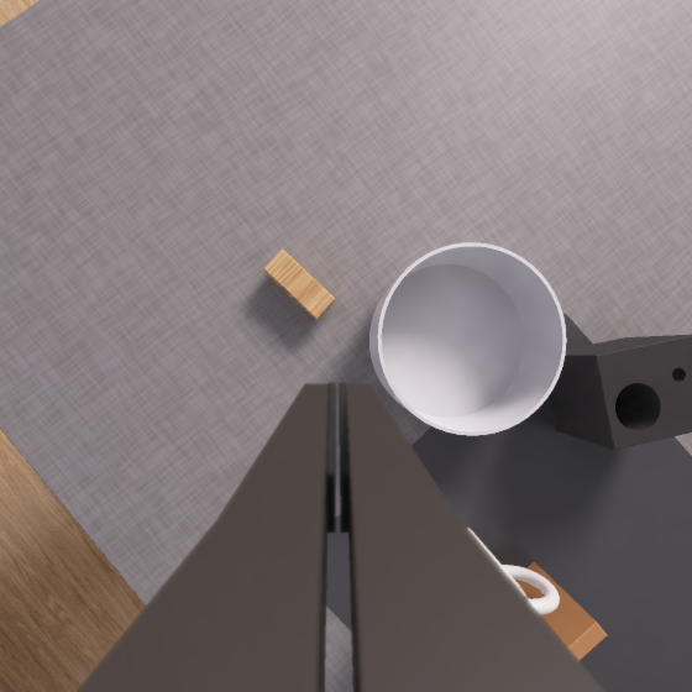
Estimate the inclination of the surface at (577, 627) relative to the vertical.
0 degrees
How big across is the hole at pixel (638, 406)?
35 mm
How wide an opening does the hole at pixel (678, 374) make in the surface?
10 mm
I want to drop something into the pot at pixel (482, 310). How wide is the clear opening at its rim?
138 mm
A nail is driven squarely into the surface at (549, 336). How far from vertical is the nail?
89 degrees
